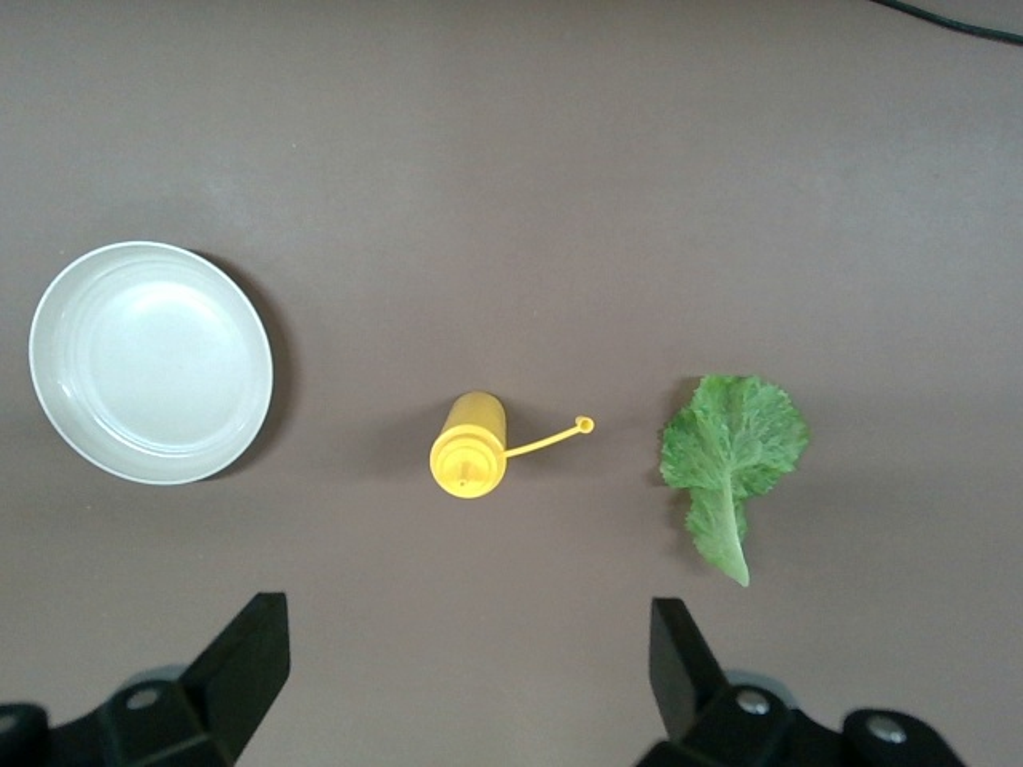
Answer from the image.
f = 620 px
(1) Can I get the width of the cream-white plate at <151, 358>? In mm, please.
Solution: 199 mm
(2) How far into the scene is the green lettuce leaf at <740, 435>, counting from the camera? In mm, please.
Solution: 504 mm
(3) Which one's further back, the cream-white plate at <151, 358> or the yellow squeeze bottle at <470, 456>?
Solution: the cream-white plate
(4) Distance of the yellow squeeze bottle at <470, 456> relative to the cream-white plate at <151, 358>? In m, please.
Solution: 0.319 m
